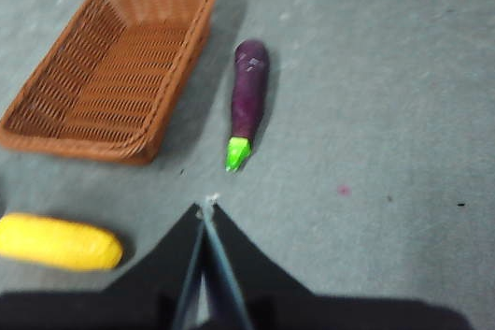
<question>Going to the yellow corn cob after the eggplant, would the gripper head left or right?</question>
<answer>left</answer>
<question>With x set to the eggplant's center column, would img[:, x:] contain the yellow corn cob's center?</question>
<answer>no</answer>
<question>Reading the photo row by row from the bottom, which of the eggplant or the yellow corn cob would you reach first?</question>
<answer>the yellow corn cob</answer>
<question>With a gradient filter shading the upper part of the frame, which of the yellow corn cob or the eggplant receives heavier shading?</question>
<answer>the eggplant</answer>
